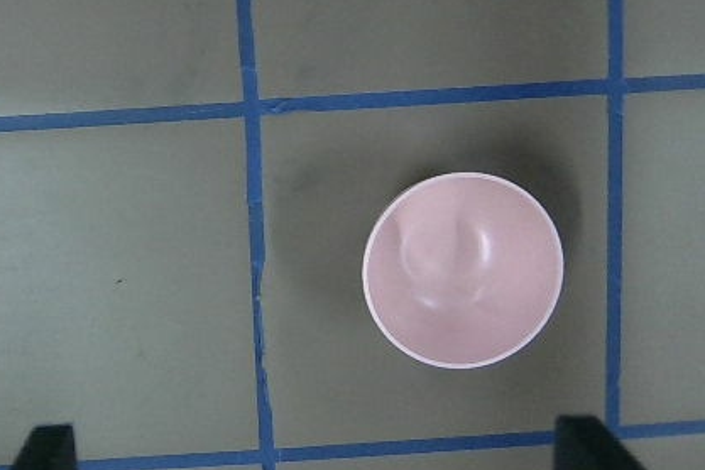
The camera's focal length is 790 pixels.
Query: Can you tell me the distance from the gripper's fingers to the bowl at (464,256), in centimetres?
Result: 38.5 centimetres
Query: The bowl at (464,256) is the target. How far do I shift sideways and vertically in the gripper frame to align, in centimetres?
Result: 12.6 centimetres right; 4.6 centimetres down
